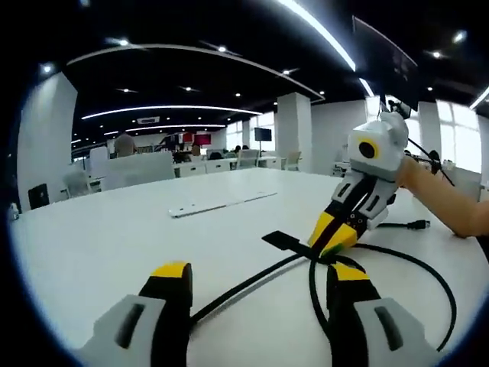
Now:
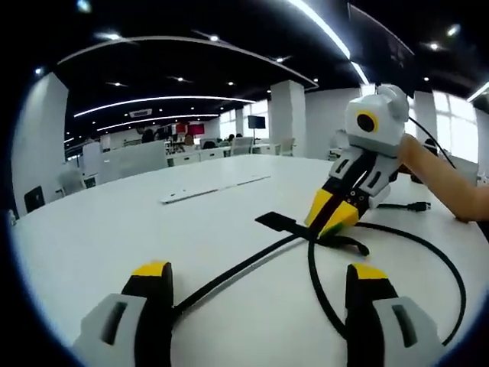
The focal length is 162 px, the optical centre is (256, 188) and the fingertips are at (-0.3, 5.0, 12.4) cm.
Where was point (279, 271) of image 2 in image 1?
[282, 287]
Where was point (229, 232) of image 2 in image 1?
[237, 249]
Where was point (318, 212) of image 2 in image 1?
[320, 234]
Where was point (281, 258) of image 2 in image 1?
[285, 275]
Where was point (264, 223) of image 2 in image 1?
[270, 242]
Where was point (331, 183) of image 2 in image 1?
[333, 207]
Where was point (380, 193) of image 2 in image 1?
[378, 215]
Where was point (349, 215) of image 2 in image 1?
[348, 236]
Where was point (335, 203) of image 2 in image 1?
[335, 226]
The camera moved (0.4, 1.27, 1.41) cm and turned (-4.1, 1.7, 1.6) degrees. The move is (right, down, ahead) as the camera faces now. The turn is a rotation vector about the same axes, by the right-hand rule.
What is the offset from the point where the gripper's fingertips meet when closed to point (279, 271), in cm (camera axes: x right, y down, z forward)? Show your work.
Match in image 1: (282, 287)
Lens distortion: too large to triangulate
Estimated depth ≈ 12.2 cm
Right of the camera ≈ 1.9 cm
Down from the camera ≈ 6.9 cm
Offset = (right, down, depth) - fingertips = (1.9, 6.9, 12.2) - (-0.3, 5.0, 12.4) = (2.2, 1.9, -0.2) cm
Is that point where the fingertips would close? no
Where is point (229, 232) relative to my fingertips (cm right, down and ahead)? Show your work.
Match in image 1: (237, 249)
Lens distortion: small
Corrected for the turn = (237, 249) rotated by (4.1, -1.7, -1.6) degrees = (234, 237)
Disparity in x = 234 - 229 = 5 px, too small to triangulate
Estimated depth ≈ 18.4 cm
Right of the camera ≈ -3.1 cm
Down from the camera ≈ 5.2 cm
Offset = (right, down, depth) - fingertips = (-3.1, 5.2, 18.4) - (-0.3, 5.0, 12.4) = (-2.8, 0.2, 6.0) cm
Is that point where the fingertips would close? no
